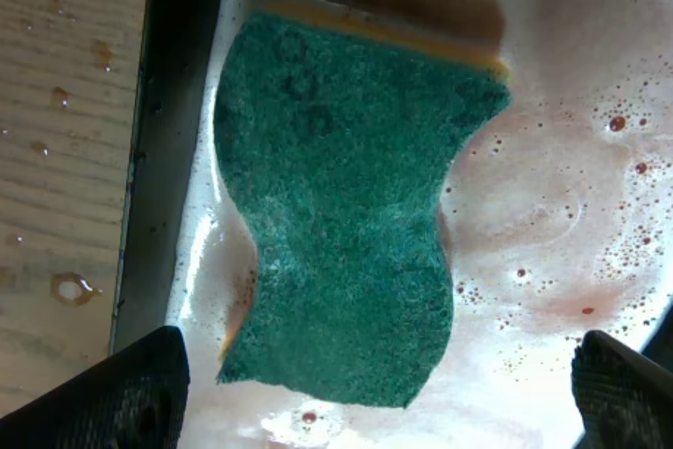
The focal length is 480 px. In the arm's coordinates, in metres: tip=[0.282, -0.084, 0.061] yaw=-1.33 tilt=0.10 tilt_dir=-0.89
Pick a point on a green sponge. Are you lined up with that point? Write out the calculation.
Green sponge: pixel (335, 214)
Going straight down, the gripper lands at: (363, 236)
Gap right in the picture ≈ -0.009 m
Gap up in the picture ≈ 0.007 m
Picture right, in the arm's axes = (cos(yaw), sin(yaw)) = (cos(-1.33), sin(-1.33)) = (0.238, -0.971)
Picture up, in the arm's axes = (-sin(yaw), cos(yaw)) = (0.971, 0.238)
Move = gap right × picture right + gap up × picture up = -0.009 × (0.238, -0.971) + 0.007 × (0.971, 0.238) = (0.005, 0.010) m
New position = tip + move = (0.282, -0.084) + (0.005, 0.010) = (0.287, -0.074) m
Length of the move = √(0.005² + 0.010²) = 0.011 m
Lined up (within 0.02 m)? 0.011 < 0.02, so yes
